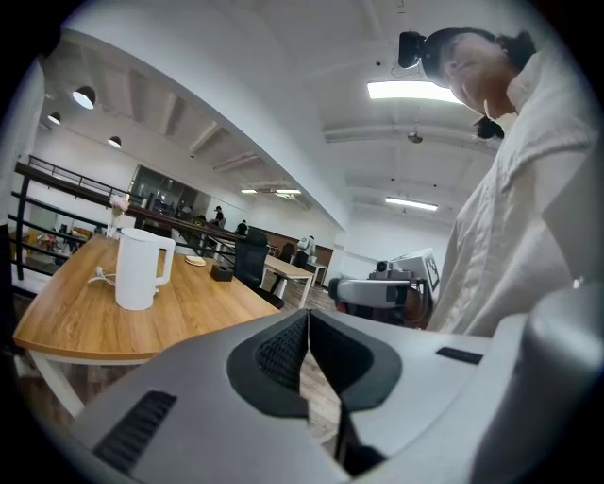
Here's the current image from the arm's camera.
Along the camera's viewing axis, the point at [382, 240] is 402.5 centimeters out.
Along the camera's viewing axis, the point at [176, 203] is 445.4 centimeters out.
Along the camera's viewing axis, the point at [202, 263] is 95.4 centimeters out.
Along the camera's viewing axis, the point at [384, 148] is 231.6 centimeters out.
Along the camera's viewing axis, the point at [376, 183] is 350.6 centimeters out.
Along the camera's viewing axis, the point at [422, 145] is 180.5 centimeters out.
